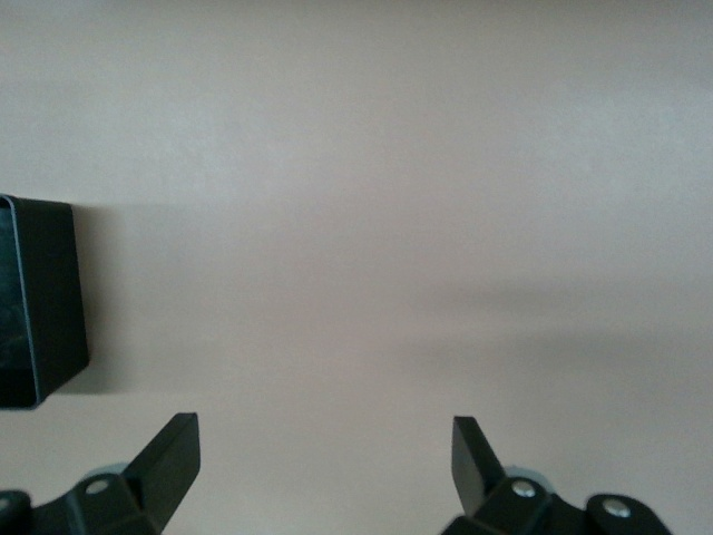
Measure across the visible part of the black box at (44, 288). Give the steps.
Physical size ≈ 22.9 cm
Edge pixels: (44, 201), (44, 399)
Size in the image = 399 - 201 = 198 px
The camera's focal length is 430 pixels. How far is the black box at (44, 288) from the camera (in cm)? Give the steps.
Distance from the camera = focal length · physical size / size in the image = 430 · 22.9 / 198 = 49.7 cm
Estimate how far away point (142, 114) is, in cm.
52.6
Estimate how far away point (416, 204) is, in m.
0.531
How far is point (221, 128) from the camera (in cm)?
52.5
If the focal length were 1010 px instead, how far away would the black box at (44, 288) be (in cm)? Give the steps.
Distance from the camera = focal length · physical size / size in the image = 1010 · 22.9 / 198 = 116.8 cm
